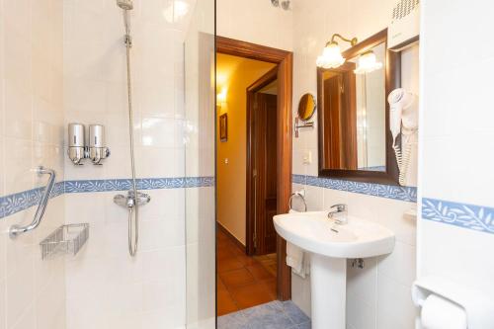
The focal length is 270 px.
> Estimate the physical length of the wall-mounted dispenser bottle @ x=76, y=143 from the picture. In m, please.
around 0.19 meters
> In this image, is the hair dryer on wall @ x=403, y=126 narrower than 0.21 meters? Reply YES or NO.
YES
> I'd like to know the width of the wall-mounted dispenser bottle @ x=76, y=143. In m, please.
around 0.07 meters
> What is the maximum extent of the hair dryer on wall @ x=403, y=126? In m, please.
around 0.38 meters
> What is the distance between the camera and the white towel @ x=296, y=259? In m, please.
around 1.62 meters
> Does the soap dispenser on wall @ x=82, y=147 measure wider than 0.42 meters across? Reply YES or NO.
NO
